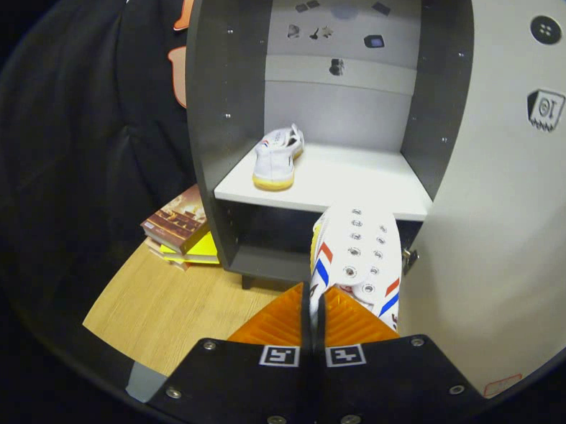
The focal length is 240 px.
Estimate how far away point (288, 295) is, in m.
0.127
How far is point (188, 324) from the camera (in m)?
0.395
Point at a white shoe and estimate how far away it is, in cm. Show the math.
Pixel: (280, 147)
Edge pixels: (257, 154), (296, 158)
Span in the image = √((296 - 257)² + (158 - 154)²) = 39 px
Physical span ≈ 7.1 cm
Distance from the camera = focal length · physical span / span in the image = 240 · 7.1 / 39 = 43.7 cm
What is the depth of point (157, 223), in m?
0.542
